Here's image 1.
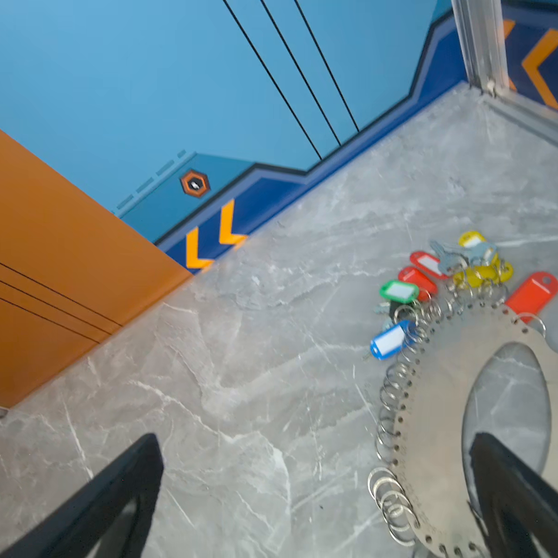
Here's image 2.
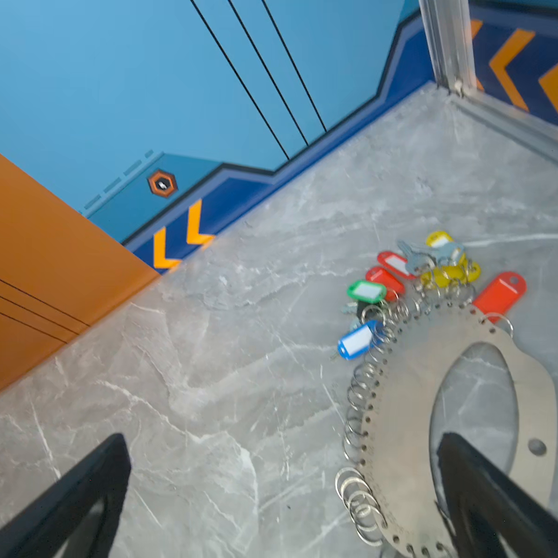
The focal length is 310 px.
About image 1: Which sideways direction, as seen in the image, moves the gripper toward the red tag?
right

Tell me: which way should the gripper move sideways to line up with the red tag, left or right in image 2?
right

